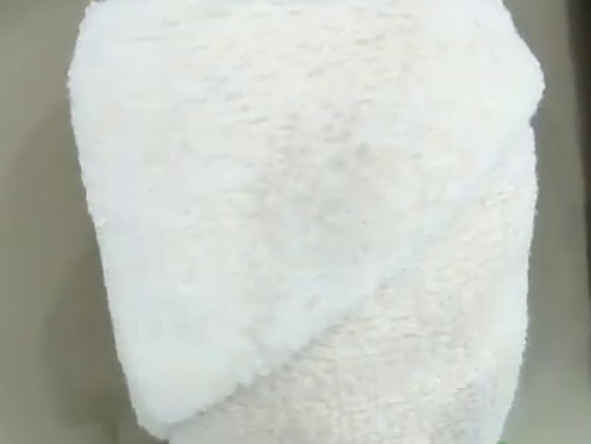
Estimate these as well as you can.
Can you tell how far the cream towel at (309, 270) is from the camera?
~79 millimetres
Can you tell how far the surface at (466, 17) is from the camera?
~80 millimetres
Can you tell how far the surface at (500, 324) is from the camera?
~93 millimetres
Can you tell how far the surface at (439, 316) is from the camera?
~86 millimetres
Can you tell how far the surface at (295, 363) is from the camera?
~84 millimetres
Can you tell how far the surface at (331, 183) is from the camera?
~77 millimetres
